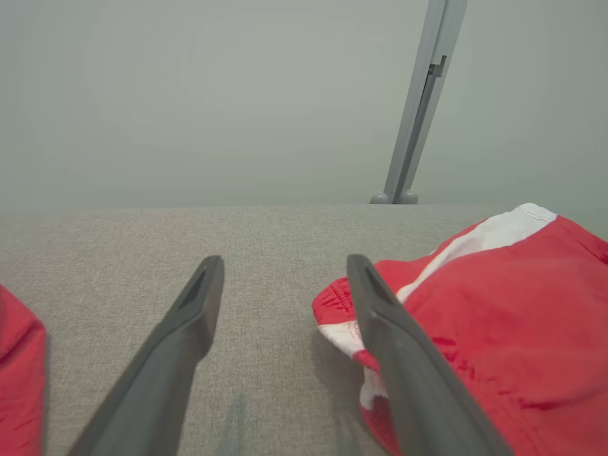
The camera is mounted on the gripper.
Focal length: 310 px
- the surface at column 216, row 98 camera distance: 53 centimeters.
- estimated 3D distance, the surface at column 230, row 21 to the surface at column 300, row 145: 23 centimeters.
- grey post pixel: column 419, row 107
